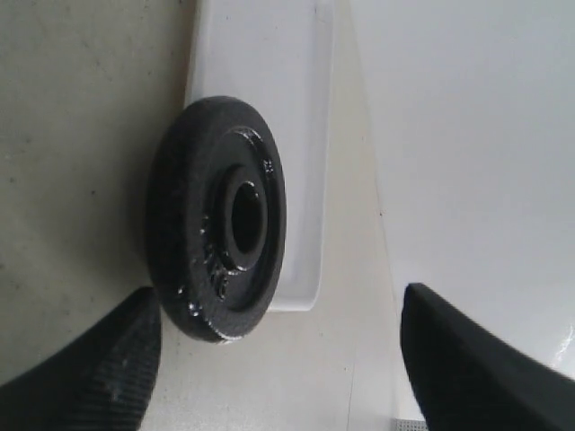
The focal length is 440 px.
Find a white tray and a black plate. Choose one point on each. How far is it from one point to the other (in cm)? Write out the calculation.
White tray: at (260, 63), depth ≈ 24.3 cm
Black plate: at (221, 215), depth ≈ 14.9 cm
Offset across the image ≈ 8.0 cm
Depth offset = 24.3 − 14.9 = 9.4 cm
Straight-line distance = √(offset across the image² + depth offset²) = √(8.0² + 9.4²) = 12.3 cm
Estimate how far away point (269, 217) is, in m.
0.195
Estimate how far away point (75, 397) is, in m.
0.071
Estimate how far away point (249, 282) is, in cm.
17.3
